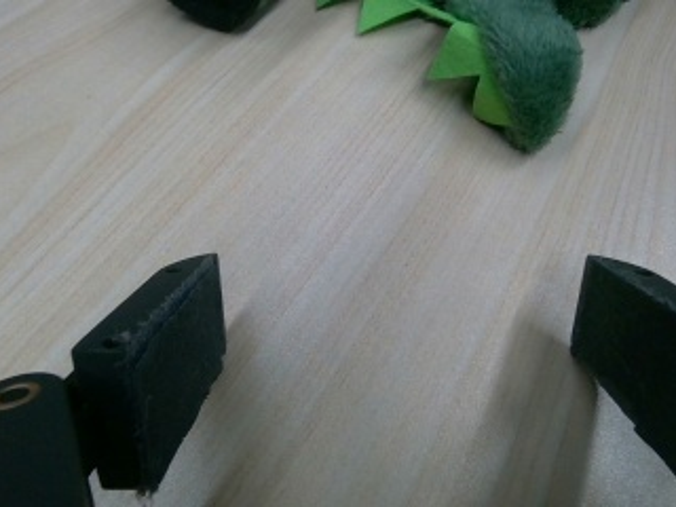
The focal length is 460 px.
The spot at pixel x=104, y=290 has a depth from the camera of 113mm.
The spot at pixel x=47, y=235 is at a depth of 121mm.
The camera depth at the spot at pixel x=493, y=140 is 131mm.
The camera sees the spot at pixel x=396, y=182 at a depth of 125mm.
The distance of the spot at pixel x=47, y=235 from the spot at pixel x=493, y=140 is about 123mm.
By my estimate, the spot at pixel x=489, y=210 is 119mm from the camera.
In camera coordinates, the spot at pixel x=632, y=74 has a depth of 141mm.
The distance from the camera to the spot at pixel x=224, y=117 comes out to 138mm.
